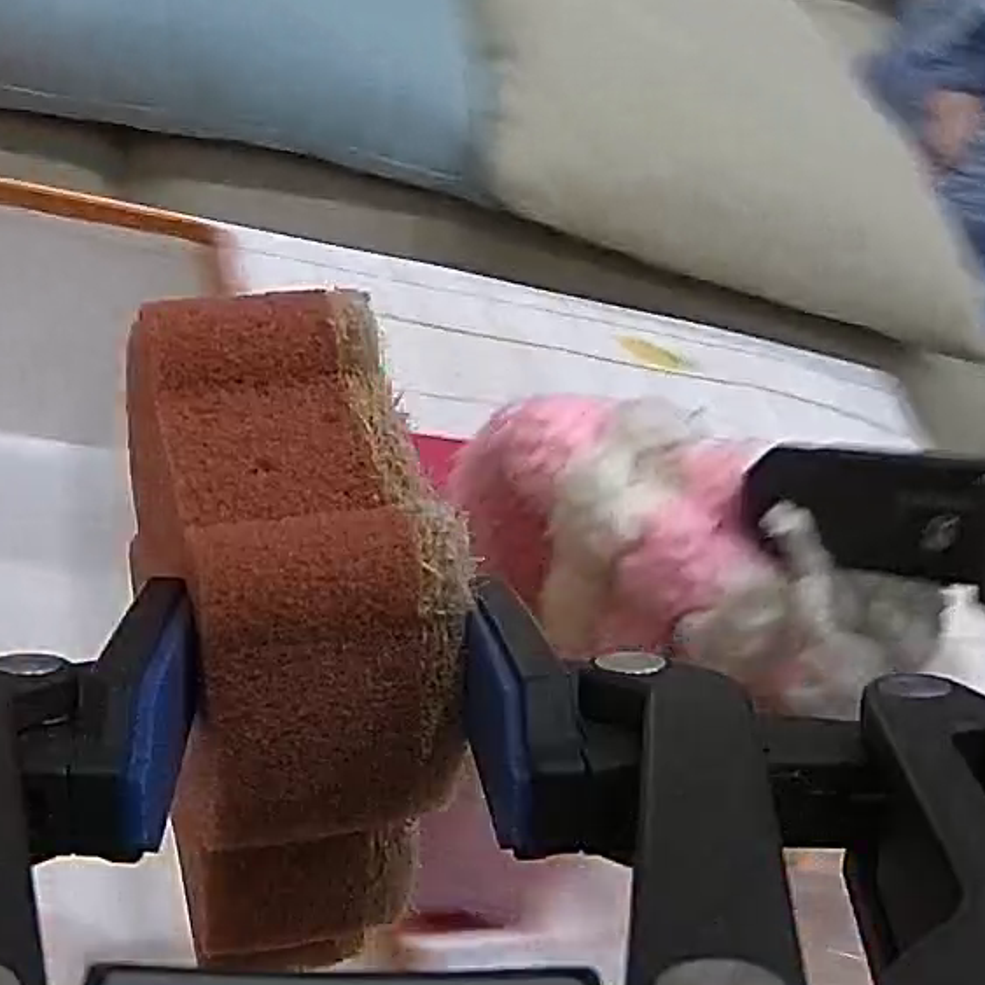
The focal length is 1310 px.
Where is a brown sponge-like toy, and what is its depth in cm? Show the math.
Location: (282, 494)
Edges: (200, 635), (466, 615)
Size in the image = sqrt((466 - 200)^2 + (635 - 615)^2) = 267 px
True size: about 2.8 cm
Distance = focal length * true size / size in the image = 1310 * 2.8 / 267 = 13.7 cm
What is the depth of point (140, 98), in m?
0.687
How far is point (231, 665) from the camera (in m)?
0.133
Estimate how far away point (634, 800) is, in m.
0.097
